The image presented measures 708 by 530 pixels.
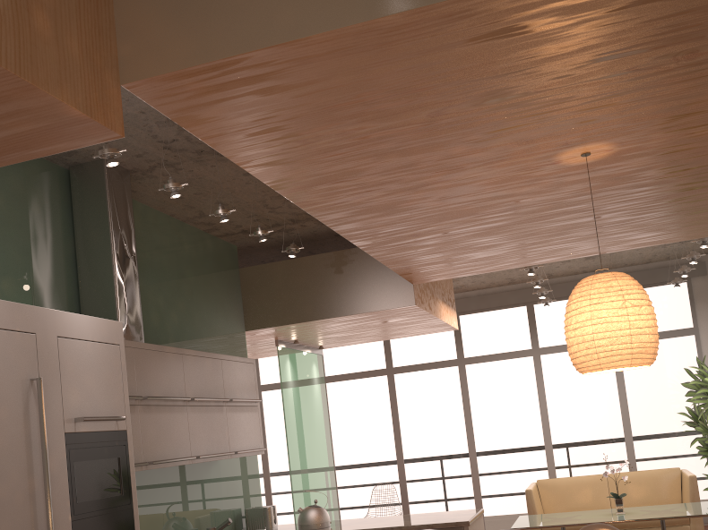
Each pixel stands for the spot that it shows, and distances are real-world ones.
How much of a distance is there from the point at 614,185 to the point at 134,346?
2847 millimetres

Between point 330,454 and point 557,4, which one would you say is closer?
point 557,4

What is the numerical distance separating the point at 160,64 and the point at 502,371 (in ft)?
28.5

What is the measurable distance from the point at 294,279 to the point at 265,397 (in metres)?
5.01

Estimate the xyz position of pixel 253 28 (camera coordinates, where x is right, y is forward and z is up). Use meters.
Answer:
(-0.31, 2.53, 0.72)

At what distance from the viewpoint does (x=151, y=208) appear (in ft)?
19.2

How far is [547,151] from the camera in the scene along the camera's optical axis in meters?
3.73

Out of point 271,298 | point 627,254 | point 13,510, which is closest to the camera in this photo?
point 13,510

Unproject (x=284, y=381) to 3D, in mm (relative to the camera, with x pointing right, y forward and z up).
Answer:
(-692, 7794, -1160)

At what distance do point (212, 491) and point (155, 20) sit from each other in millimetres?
4140

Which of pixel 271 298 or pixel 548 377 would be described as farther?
pixel 548 377

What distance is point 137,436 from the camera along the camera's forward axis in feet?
14.5

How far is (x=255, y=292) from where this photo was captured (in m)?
7.06

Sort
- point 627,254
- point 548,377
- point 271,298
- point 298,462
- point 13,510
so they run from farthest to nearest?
point 548,377
point 627,254
point 298,462
point 271,298
point 13,510

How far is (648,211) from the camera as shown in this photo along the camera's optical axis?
16.6ft

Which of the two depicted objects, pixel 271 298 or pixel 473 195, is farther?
pixel 271 298

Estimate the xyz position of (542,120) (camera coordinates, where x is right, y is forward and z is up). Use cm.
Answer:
(78, 334, 59)

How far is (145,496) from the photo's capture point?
5.04 metres

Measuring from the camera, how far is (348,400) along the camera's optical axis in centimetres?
1119

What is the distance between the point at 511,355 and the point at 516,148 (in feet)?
24.1

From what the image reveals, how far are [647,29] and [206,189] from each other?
139 inches

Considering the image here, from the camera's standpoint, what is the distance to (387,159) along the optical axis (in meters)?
3.60

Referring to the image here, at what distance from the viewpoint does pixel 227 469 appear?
620 cm
